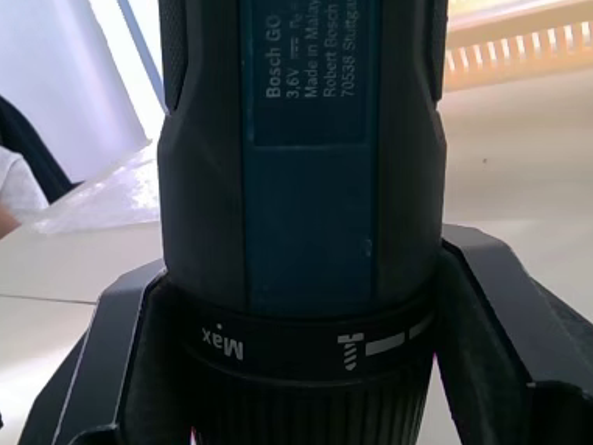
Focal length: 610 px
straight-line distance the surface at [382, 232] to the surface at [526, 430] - 1 inch
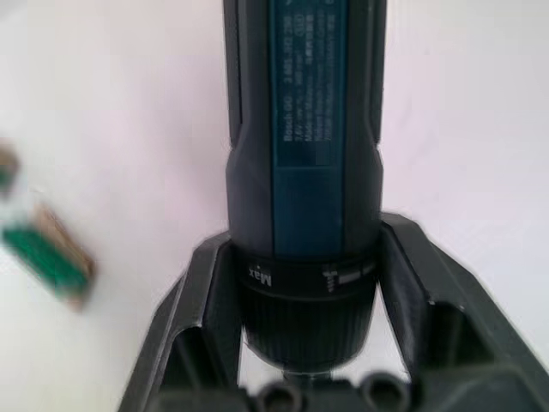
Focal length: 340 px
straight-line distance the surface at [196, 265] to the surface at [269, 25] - 2 inches
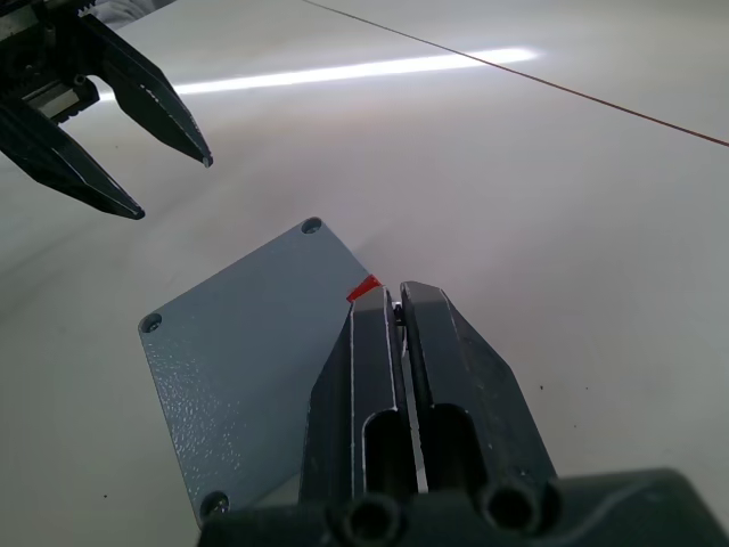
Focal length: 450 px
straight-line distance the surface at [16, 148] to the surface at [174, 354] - 3 inches
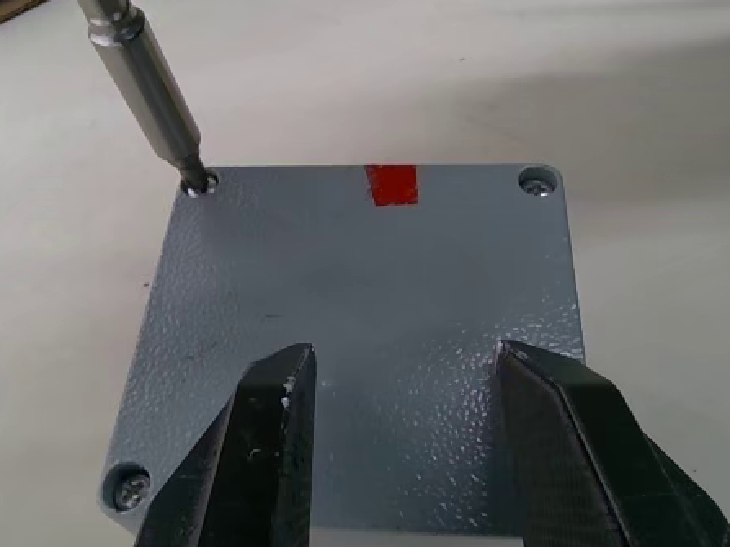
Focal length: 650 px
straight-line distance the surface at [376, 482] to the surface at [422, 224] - 2 inches
